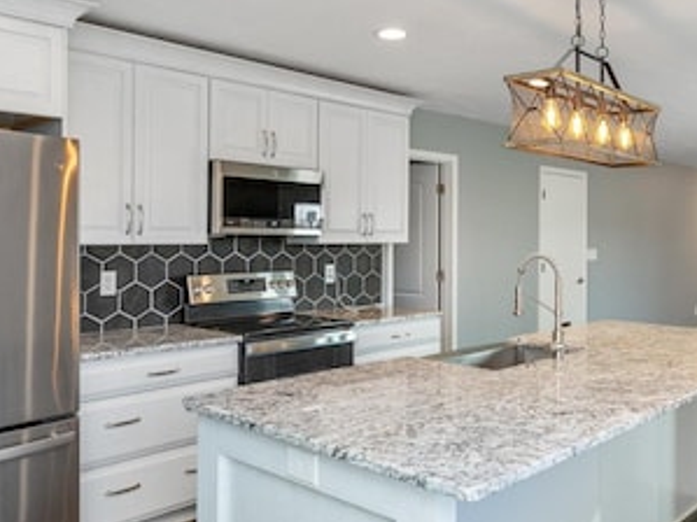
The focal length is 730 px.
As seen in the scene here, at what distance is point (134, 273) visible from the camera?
386cm

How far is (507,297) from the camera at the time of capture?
19.7ft

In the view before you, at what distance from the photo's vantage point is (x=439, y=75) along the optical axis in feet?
13.6

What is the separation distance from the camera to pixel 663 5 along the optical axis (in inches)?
110

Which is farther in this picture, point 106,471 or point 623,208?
point 623,208

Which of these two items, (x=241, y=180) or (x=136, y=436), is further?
(x=241, y=180)

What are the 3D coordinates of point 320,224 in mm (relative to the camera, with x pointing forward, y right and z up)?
(4217, -144, 209)

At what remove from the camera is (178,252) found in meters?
4.02

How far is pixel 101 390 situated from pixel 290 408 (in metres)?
1.40

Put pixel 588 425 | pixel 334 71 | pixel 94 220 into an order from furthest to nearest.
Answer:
pixel 334 71
pixel 94 220
pixel 588 425

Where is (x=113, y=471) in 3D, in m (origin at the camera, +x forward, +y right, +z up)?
(3.16, -0.96, -0.87)

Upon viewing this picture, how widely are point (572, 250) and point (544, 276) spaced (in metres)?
0.64

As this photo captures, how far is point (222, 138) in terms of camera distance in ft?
12.5

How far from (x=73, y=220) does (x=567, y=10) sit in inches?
82.1

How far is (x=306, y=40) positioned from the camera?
3.53 m

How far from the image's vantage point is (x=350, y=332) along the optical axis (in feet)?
13.2

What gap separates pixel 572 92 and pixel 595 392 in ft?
3.23

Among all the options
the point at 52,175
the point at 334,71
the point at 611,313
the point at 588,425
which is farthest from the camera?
the point at 611,313

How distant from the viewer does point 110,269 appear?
3772 millimetres

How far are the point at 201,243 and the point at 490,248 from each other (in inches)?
105

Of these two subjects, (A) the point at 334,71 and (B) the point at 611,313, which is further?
(B) the point at 611,313

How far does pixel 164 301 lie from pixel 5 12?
5.38 ft

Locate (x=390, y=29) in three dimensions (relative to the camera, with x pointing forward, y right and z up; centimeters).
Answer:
(328, 20, 105)
